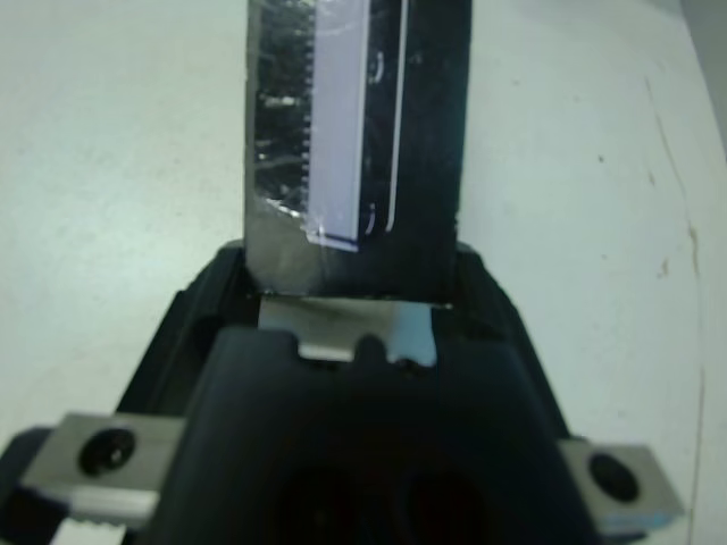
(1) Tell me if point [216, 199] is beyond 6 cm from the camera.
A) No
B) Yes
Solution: B)
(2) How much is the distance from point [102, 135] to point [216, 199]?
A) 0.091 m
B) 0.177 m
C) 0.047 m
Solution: C)
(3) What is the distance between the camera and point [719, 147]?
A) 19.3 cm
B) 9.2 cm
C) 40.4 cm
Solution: A)
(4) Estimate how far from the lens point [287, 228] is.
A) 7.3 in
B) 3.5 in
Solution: B)
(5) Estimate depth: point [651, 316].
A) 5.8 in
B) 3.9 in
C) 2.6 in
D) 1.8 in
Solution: A)
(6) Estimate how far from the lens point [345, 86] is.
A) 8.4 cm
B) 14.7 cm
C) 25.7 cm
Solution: A)
